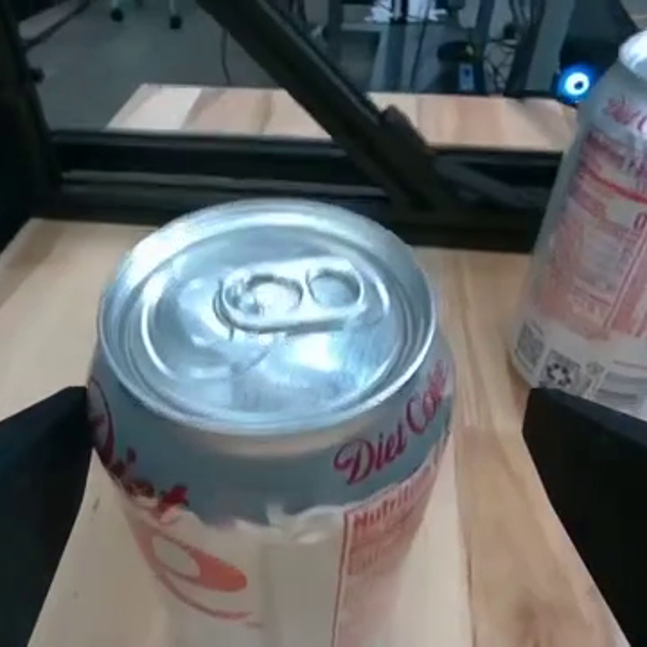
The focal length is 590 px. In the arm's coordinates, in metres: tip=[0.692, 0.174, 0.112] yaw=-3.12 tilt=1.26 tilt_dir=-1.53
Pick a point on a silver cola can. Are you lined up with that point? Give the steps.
Silver cola can: pixel (270, 383)
Where the gripper would land, going straight down: (326, 418)
Gap right in the image ≈ -0.009 m
Gap up in the image ≈ -0.014 m (as if seen from straight overhead; perspective puts the point's pixel above the landing spot)
Image right, in the arm's axes = (cos(yaw), sin(yaw)) = (cos(-3.12), sin(-3.12)) = (-1.000, -0.022)
Image up, in the arm's axes = (-sin(yaw), cos(yaw)) = (0.022, -1.000)
Move = gap right * image right + gap up * image up = -0.009 * (-1.000, -0.022) + (-0.014) * (0.022, -1.000) = (0.009, 0.014) m
Target = tip + move = (0.692, 0.174) + (0.009, 0.014) = (0.701, 0.188) m
Distance to move = sqrt(0.009^2 + 0.014^2) = 0.017 m
Lined up (within 0.02 m)? 0.017 < 0.02, so yes
